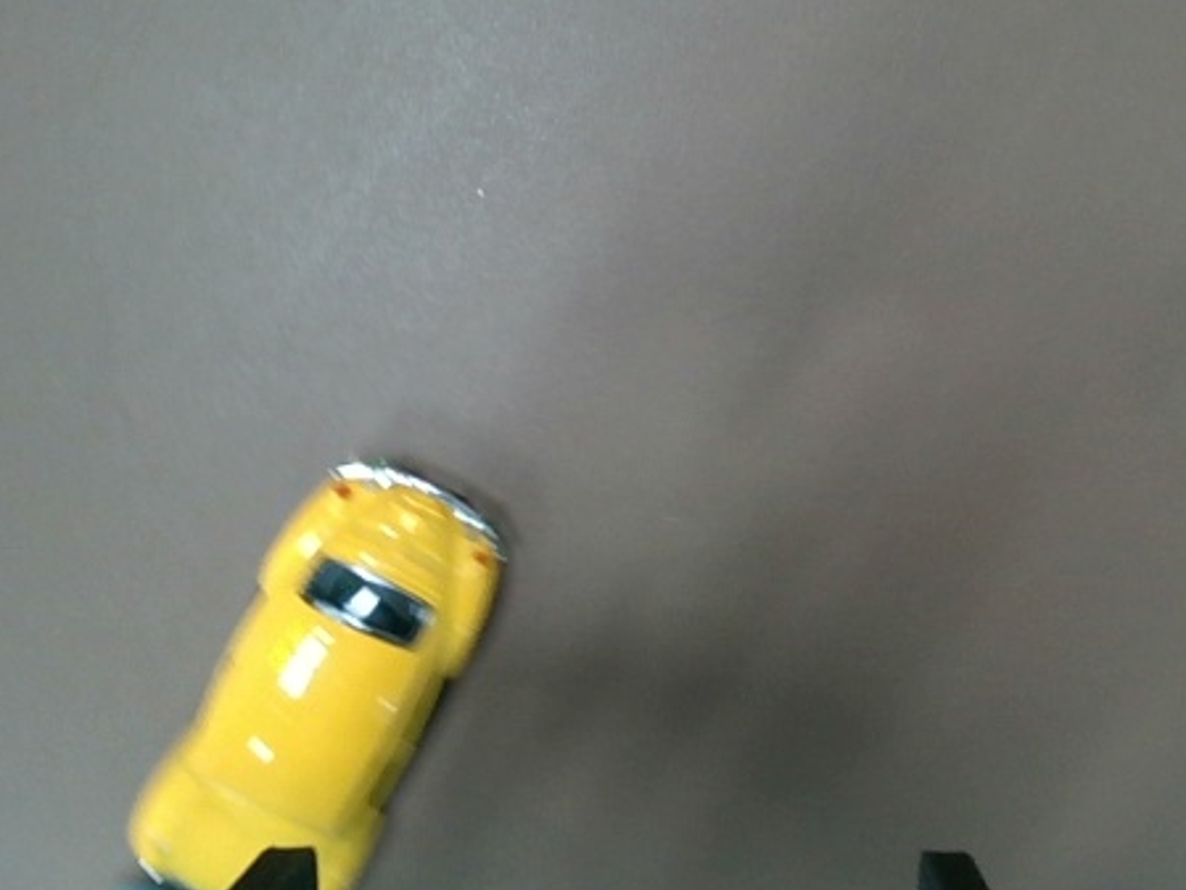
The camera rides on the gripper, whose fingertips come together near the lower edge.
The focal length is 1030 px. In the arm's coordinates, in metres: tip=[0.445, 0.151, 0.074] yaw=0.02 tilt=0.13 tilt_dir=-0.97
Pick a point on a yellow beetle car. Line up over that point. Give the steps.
Yellow beetle car: pixel (381, 571)
Where the gripper would land: (618, 679)
Error right in the picture ≈ -0.048 m
Error up in the picture ≈ 0.036 m
Picture right, in the arm's axes = (cos(yaw), sin(yaw)) = (cos(0.02), sin(0.02)) = (1.000, 0.020)
Picture up, in the arm's axes = (-sin(yaw), cos(yaw)) = (-0.020, 1.000)
Move = error right × picture right + error up × picture up = -0.048 × (1.000, 0.020) + 0.036 × (-0.020, 1.000) = (-0.049, 0.035) m
Goal = tip + move = (0.445, 0.151) + (-0.049, 0.035) = (0.396, 0.186) m
Distance to move = √((-0.049)² + 0.035²) = 0.060 m
Lined up already (within 0.02 m)? 0.060 ≥ 0.02, so no
